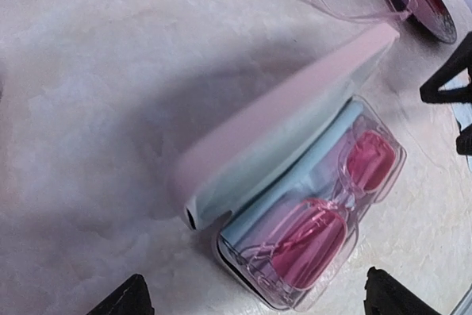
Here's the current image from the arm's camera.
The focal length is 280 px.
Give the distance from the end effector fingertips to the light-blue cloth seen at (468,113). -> About 37.4 centimetres
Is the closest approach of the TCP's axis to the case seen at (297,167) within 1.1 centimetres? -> No
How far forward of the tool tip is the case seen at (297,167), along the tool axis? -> About 8.4 centimetres
